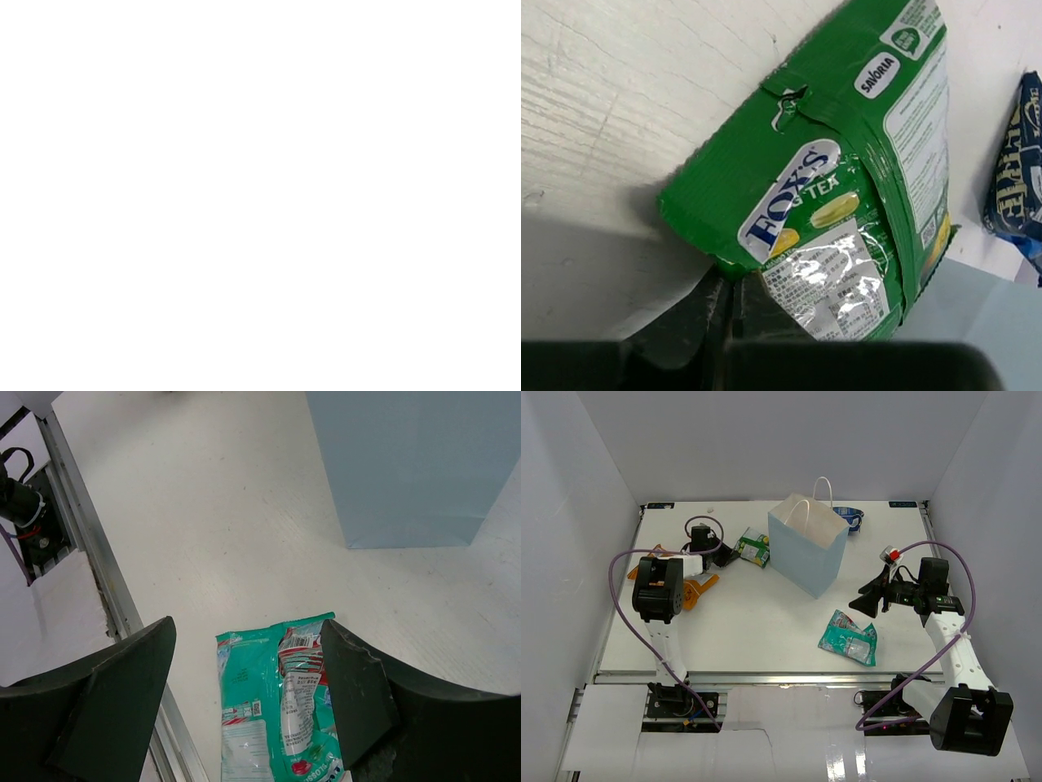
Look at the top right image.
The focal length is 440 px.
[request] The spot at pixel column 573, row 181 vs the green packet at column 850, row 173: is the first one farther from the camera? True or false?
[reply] false
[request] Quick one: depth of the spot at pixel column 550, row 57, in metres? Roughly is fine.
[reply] Somewhere near 0.09 m.
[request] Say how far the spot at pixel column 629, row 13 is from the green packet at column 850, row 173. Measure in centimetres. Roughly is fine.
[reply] It's about 8 cm.
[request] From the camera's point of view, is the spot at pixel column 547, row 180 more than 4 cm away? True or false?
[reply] true
